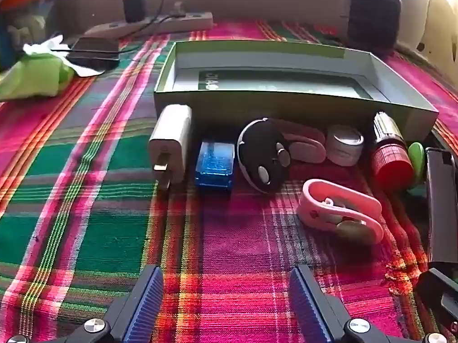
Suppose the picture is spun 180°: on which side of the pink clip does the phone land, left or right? right
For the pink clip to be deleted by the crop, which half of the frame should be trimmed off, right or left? right
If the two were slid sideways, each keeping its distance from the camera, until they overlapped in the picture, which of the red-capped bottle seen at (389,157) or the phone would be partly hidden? the phone
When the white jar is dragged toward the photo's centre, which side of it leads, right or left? left
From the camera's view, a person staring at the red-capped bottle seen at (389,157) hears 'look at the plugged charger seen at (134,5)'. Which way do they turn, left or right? left
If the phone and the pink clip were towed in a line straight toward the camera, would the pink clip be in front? yes
